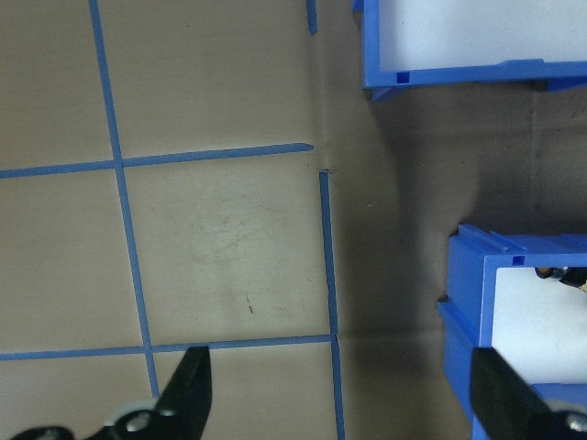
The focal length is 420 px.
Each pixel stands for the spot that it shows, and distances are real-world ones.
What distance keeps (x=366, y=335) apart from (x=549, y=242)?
0.756 feet

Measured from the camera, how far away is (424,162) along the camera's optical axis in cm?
48.4

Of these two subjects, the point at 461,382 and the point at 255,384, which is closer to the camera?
the point at 461,382

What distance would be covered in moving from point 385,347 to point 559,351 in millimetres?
200

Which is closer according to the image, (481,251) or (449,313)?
(481,251)

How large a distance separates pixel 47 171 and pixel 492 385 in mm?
533

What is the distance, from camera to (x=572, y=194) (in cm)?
48.2

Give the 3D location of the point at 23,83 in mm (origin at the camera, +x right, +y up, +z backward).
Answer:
(-316, 158, -487)

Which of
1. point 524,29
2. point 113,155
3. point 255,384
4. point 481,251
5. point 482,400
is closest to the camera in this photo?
point 482,400

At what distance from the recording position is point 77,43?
47.7 centimetres

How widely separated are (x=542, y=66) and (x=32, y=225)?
0.567 m

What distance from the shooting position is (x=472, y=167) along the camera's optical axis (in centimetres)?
48.2

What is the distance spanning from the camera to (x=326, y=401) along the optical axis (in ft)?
1.788

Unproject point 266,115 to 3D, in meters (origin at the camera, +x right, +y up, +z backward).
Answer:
(-0.035, 0.119, -0.482)

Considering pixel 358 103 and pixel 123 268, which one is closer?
pixel 358 103

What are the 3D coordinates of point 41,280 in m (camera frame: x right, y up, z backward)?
(-0.321, -0.076, -0.532)

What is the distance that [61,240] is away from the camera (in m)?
0.521

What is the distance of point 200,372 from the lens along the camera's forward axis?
0.130 metres

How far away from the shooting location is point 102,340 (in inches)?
21.40

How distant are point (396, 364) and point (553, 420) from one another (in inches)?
17.99

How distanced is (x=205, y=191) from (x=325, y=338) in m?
0.233

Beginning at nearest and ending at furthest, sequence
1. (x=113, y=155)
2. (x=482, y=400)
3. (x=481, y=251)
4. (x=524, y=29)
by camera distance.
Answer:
(x=482, y=400), (x=481, y=251), (x=524, y=29), (x=113, y=155)

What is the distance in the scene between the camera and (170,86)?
481mm
